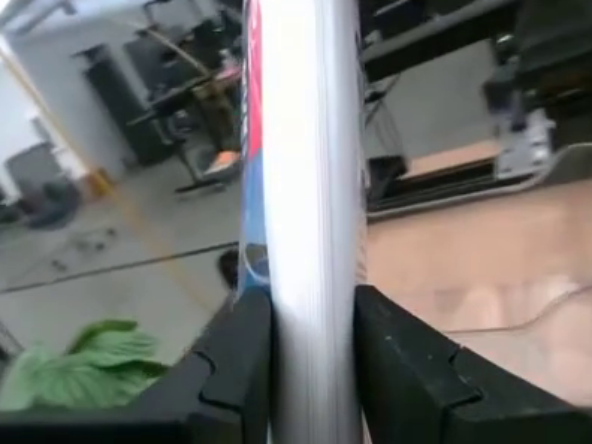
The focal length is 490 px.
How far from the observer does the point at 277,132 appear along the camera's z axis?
9.9cm

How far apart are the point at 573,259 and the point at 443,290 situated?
113 mm

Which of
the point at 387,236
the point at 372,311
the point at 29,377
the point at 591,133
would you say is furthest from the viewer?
the point at 387,236

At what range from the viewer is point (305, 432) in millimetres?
91

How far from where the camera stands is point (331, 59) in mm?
99

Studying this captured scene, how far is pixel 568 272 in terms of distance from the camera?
0.427 m

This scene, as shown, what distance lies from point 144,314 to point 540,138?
2.826 metres

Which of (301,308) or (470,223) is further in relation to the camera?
(470,223)

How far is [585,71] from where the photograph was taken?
0.477 metres

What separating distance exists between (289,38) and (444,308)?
15.70 inches

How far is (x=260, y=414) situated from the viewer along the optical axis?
0.265 feet

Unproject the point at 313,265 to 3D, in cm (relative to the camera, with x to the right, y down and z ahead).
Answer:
(0.3, 0.9, 9.7)

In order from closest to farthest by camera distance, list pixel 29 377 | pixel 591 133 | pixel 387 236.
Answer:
pixel 29 377
pixel 591 133
pixel 387 236

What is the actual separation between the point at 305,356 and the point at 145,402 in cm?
3.8

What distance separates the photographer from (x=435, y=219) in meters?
0.612

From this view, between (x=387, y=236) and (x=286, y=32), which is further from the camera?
(x=387, y=236)

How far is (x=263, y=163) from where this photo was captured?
0.101 meters

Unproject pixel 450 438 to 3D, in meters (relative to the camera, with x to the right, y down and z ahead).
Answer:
(0.019, 0.027, 0.062)

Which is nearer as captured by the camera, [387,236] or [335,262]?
[335,262]

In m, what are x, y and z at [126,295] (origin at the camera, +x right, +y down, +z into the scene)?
(-1.244, 0.535, 3.453)

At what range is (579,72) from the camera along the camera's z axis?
1.571 ft

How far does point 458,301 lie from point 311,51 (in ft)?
1.309

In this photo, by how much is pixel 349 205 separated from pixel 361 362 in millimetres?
31
